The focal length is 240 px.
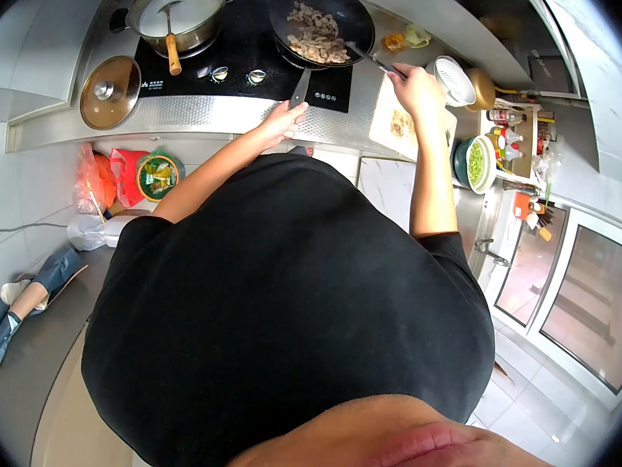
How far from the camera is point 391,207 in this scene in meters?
1.195

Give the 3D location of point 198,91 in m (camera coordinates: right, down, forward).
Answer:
(-0.327, -0.417, 0.554)

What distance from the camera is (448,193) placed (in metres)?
0.371

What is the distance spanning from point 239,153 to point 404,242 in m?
0.323

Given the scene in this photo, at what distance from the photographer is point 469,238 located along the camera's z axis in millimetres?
1236

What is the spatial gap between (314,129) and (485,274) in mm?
1262

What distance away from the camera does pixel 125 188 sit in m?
0.988

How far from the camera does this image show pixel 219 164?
15.12 inches

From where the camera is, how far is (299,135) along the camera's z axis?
2.264 ft

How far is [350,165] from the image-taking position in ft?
5.627

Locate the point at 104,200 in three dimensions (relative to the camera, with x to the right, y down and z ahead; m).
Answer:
(-1.118, -0.172, 0.931)

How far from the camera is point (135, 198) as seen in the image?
108.7cm

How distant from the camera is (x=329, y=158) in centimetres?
192.1

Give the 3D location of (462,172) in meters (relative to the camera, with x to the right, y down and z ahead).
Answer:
(0.653, -0.257, 0.855)
